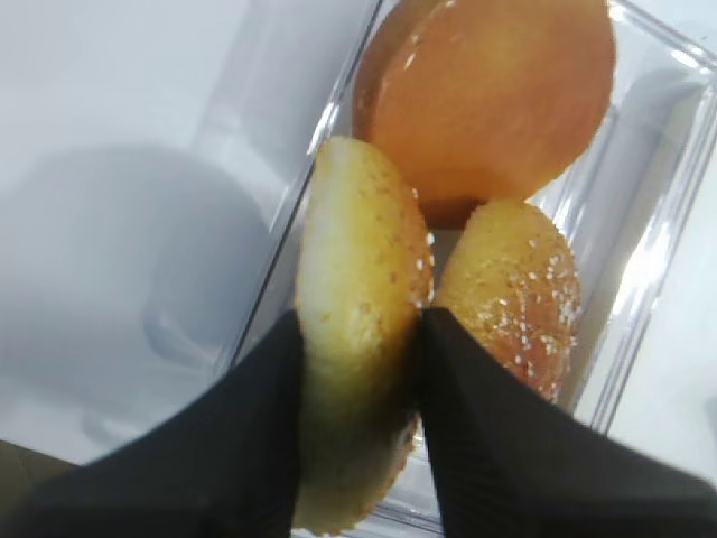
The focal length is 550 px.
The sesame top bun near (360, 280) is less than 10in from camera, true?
yes
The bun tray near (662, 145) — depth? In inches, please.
9.9in.
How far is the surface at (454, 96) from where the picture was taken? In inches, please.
Estimated at 7.0in.
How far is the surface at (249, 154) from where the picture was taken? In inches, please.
Roughly 8.3in.
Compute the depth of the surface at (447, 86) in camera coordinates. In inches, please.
I'd estimate 6.9in.
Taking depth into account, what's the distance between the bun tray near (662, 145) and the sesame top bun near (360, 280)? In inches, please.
Around 8.1in, point to point.
